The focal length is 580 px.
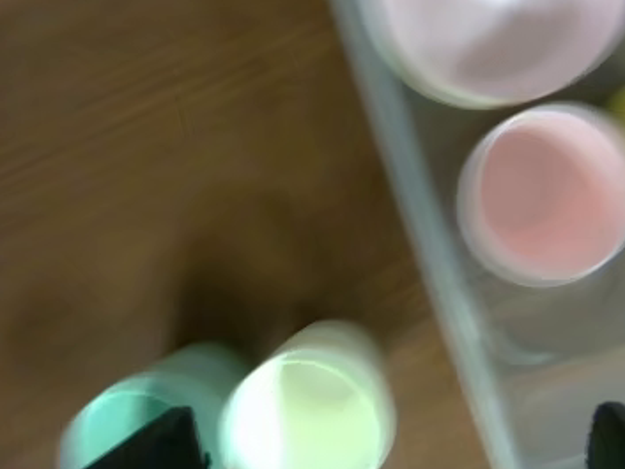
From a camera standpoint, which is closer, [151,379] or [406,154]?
[151,379]

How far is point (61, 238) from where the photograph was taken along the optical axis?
386 millimetres

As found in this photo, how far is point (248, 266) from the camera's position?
36.5 cm

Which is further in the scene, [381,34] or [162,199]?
[162,199]

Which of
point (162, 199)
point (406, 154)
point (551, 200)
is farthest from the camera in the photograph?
point (162, 199)

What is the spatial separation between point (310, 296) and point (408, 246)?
0.222ft

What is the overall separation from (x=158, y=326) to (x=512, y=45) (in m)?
0.270

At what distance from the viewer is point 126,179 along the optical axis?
37.2 cm

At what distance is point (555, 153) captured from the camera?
0.240 metres

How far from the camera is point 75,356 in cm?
39.7

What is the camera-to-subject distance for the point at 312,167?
1.142 feet

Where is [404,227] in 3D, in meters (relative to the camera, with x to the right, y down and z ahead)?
(0.056, -0.004, 0.343)

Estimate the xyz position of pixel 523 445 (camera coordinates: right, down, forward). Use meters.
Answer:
(0.134, 0.134, 0.349)

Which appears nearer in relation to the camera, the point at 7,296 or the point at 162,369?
the point at 162,369

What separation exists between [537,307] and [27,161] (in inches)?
12.80

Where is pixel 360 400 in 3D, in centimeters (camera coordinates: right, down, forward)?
(2.4, 8.1, 28.0)

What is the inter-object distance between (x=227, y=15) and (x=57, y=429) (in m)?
0.288

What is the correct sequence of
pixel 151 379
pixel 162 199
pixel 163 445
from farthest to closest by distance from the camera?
pixel 162 199 → pixel 151 379 → pixel 163 445

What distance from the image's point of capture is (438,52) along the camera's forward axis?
0.848 ft

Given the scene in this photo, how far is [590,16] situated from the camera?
253 mm

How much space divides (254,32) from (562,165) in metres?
0.196

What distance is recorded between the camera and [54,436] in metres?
0.409

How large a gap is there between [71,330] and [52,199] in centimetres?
8.4
